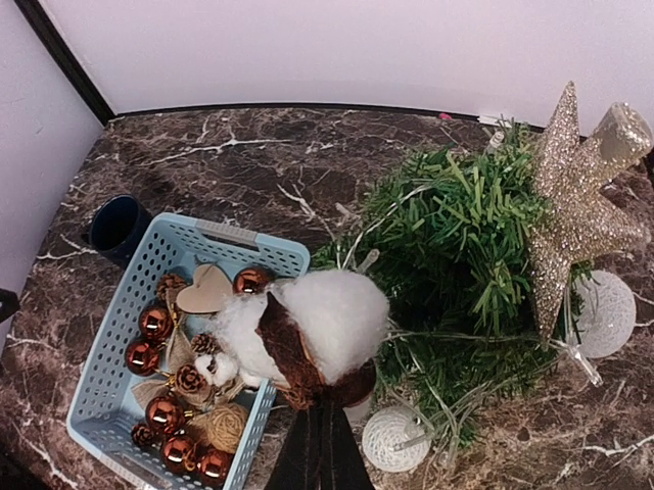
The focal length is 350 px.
Which side of the wooden heart near column 207, row 295, right or left from the camera's view, can a gripper come in from sideways with no risk of bumping the cotton boll near column 339, row 308?

left

To slide the wooden heart near column 207, row 295 to the horizontal centre of the photo, which way should it move, right or left?

right

If a sensor reports each object's distance from the lens in meters, which reading would be lower, the wooden heart near column 207, row 295 or the cotton boll near column 339, row 308?

the cotton boll

Would a gripper nudging the blue basket near column 105, row 410 straight to the image's closest side edge push it left or right?

left

